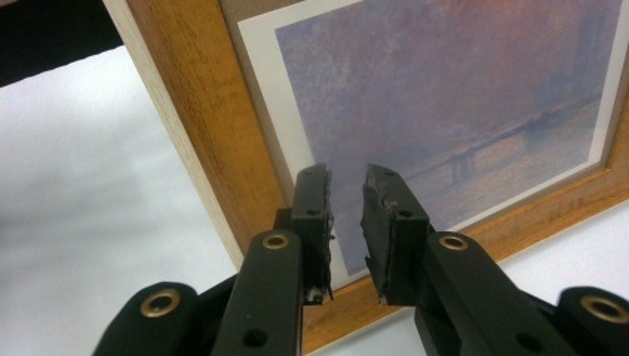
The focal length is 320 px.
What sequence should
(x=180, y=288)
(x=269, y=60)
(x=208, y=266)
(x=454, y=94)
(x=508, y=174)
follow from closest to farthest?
(x=180, y=288), (x=269, y=60), (x=454, y=94), (x=508, y=174), (x=208, y=266)

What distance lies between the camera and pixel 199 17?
7.3 cm

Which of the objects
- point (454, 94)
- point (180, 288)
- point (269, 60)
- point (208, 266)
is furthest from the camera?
point (208, 266)

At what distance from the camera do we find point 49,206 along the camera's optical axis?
252mm

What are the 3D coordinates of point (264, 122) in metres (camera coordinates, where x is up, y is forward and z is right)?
(0.015, 0.090, -0.014)

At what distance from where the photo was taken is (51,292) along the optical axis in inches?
8.21

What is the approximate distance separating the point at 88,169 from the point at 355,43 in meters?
0.28

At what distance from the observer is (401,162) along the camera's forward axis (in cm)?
12.7

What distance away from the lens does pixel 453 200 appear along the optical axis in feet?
0.53

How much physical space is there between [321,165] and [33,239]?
25.0 cm

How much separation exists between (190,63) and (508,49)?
0.11 metres

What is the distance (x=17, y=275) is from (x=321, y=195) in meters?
0.25

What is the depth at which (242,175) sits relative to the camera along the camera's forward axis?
0.09m

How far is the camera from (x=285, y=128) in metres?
0.09

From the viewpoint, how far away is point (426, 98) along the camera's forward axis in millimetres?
115

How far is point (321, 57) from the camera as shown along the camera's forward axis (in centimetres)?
8.9

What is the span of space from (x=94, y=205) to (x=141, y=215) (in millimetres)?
44

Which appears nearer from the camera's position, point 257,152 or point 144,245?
point 257,152

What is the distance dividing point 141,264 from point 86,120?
0.608ft

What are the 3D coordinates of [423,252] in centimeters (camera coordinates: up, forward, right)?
(-1.8, 7.5, 2.6)

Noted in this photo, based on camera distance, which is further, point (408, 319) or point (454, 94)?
point (408, 319)

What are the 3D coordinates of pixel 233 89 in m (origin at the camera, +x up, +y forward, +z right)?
(0.022, 0.082, -0.020)

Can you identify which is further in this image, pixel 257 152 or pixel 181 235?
pixel 181 235
